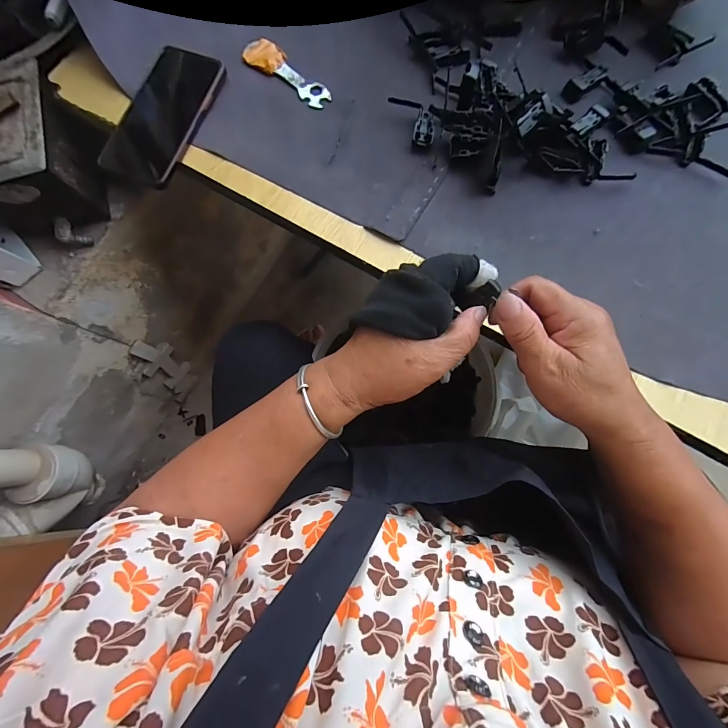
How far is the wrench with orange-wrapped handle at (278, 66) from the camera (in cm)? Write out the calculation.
Edge pixels: (247, 45), (331, 101)
Physical size ~ 11.5 cm
Size in the image = sqrt((331 - 247)**2 + (101 - 45)**2) = 101 px
Focal length ~ 350 px
Distance = focal length * physical size / size in the image = 350 * 11.5 / 101 = 39.9 cm
